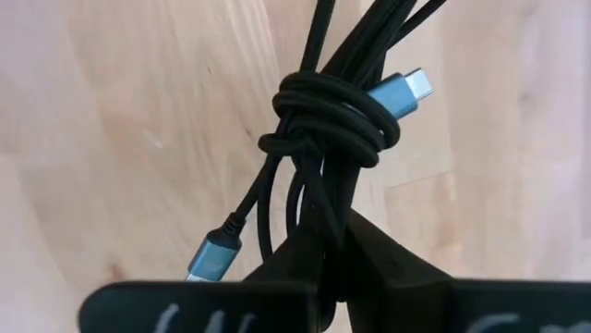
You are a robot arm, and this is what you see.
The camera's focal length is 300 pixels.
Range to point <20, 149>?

142 mm

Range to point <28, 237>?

152 mm

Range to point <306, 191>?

89 mm

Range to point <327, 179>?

87 mm

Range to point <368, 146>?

83 mm

